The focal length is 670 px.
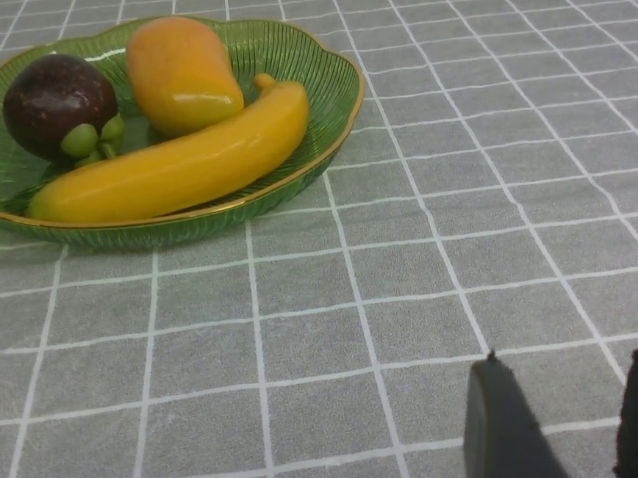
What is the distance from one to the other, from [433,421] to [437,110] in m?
0.245

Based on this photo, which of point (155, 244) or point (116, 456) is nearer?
point (116, 456)

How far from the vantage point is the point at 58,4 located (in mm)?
636

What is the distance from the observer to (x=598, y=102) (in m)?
0.441

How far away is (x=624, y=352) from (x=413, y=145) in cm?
18.3

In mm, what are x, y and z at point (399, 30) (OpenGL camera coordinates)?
(65, 170, -547)

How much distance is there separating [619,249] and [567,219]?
0.031m

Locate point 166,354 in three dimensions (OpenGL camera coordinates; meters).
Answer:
(-0.067, -0.051, -0.291)

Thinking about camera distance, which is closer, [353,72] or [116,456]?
[116,456]

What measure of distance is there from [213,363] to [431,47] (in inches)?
13.18

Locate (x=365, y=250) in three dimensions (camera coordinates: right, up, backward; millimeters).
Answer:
(24, -6, -339)

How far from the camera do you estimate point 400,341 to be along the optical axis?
29.1cm

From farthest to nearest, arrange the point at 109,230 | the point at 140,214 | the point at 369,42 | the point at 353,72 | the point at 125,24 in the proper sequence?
1. the point at 369,42
2. the point at 125,24
3. the point at 353,72
4. the point at 140,214
5. the point at 109,230

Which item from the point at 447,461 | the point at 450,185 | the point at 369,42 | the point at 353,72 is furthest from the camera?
the point at 369,42

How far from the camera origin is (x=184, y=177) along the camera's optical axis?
0.344m

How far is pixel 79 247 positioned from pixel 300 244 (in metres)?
0.117

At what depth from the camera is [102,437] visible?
25.9 cm

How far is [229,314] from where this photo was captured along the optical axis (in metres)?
0.308

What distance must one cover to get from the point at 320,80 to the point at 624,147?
18.9cm

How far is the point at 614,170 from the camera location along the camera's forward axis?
1.252 ft

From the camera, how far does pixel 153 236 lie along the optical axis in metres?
0.315

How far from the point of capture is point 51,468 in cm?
25.0
